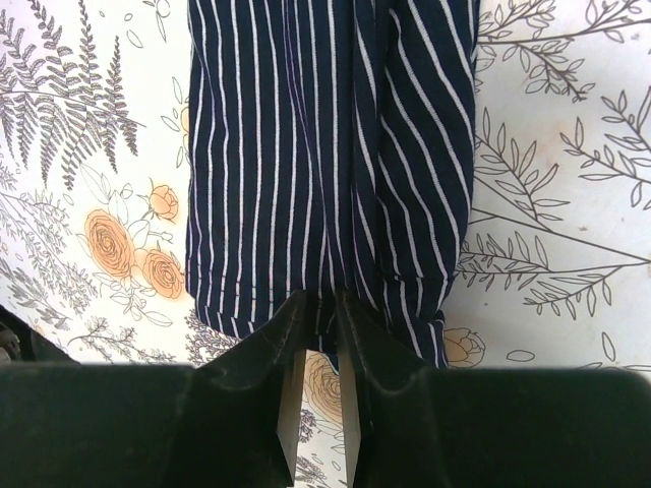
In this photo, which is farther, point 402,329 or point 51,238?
point 51,238

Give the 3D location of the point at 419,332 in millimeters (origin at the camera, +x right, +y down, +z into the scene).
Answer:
(30, 27, 127)

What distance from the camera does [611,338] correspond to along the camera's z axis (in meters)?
0.12

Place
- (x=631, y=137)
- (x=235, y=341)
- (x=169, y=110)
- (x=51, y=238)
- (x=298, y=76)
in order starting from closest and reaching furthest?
(x=631, y=137) < (x=298, y=76) < (x=169, y=110) < (x=235, y=341) < (x=51, y=238)

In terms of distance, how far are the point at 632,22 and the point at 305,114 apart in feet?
0.28

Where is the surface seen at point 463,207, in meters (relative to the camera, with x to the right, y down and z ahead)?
(0.041, -0.012, 0.118)

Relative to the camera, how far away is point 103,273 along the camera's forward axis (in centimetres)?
22.9

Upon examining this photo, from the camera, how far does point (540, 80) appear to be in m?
0.10

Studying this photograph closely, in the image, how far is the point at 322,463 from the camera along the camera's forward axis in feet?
0.64

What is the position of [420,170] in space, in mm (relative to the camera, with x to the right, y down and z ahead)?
(28, -23, 116)

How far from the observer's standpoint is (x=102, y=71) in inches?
6.94

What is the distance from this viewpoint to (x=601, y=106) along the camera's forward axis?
9.9 cm

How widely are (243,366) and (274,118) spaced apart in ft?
0.29

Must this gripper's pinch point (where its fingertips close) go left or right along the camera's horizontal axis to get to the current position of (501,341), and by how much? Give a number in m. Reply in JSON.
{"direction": "right", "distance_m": 0.060}

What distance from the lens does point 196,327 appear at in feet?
0.67

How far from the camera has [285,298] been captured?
15.0cm

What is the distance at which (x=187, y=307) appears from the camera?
20.3 cm

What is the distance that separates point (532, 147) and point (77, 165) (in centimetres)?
21.1

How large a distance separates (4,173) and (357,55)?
9.78 inches

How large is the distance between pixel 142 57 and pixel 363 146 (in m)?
0.11

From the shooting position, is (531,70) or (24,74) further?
(24,74)

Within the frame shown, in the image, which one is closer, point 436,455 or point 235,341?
point 436,455

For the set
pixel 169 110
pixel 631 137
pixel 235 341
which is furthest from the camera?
pixel 235 341

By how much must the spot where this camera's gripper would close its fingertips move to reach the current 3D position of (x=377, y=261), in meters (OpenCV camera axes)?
(0.018, -0.015, -0.022)

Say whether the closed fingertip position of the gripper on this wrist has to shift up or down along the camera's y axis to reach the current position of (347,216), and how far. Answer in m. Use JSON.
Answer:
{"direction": "up", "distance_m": 0.029}

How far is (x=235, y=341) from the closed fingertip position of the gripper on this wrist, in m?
0.07

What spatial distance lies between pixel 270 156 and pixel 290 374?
0.08 metres
